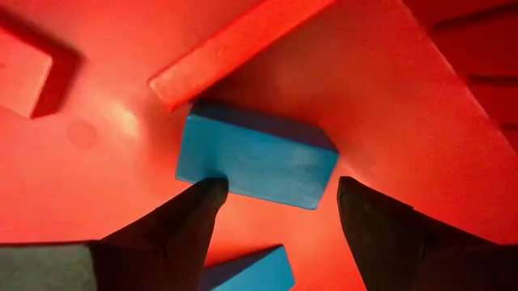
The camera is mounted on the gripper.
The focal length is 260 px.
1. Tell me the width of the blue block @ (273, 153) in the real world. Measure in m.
Close to 0.038 meters.
